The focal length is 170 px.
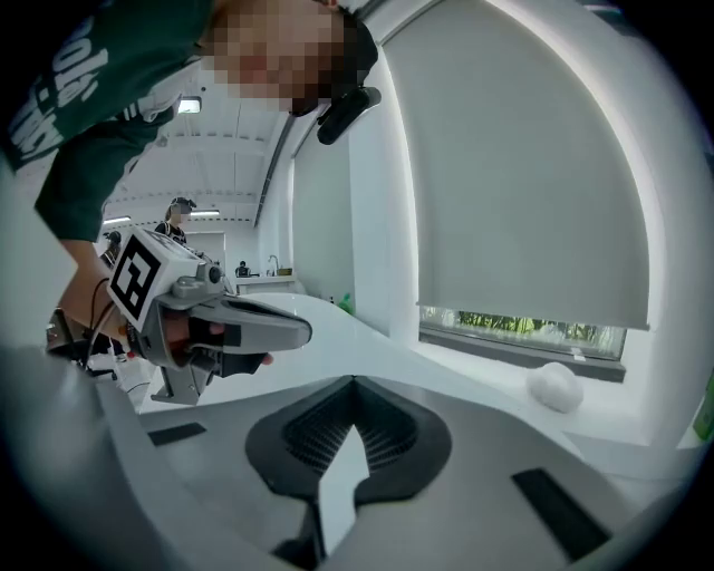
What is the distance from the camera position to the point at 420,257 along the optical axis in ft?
2.03

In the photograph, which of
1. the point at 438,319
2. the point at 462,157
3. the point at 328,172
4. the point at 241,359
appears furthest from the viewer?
the point at 328,172

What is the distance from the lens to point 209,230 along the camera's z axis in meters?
3.32

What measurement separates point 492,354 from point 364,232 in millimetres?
664

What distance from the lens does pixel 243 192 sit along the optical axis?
2.61 m

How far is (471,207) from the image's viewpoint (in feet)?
1.45

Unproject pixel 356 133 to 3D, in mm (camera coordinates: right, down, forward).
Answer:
(0, -709, 611)

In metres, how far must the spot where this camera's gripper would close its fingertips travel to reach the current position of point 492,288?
0.50

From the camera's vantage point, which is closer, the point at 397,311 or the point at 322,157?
the point at 397,311

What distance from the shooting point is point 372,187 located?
0.59 meters

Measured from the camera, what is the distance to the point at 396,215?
0.57 metres

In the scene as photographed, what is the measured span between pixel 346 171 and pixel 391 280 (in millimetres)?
778

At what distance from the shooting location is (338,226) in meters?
1.03

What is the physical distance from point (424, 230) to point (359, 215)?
0.26 m

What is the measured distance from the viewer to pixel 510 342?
1.508 ft

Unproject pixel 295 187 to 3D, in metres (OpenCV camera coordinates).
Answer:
(-0.681, -1.111, 1.646)

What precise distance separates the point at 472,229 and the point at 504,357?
449mm

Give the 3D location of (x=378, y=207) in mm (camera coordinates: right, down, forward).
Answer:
(81, -293, 579)

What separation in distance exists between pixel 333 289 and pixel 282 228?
1.12 meters

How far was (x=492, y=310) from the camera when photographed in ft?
1.34

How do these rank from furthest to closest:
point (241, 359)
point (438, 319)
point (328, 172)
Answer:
1. point (328, 172)
2. point (438, 319)
3. point (241, 359)

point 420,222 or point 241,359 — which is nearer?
point 241,359

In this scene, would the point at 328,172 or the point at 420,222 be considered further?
the point at 328,172

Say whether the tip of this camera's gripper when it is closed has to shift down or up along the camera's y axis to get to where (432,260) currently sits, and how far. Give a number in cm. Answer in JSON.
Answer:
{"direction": "up", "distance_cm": 15.3}

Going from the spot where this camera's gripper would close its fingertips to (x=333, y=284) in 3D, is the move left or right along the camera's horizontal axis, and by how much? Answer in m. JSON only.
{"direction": "left", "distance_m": 0.155}

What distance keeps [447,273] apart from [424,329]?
32.1 cm

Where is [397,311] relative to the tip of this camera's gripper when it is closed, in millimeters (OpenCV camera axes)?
(157, 34, 493)
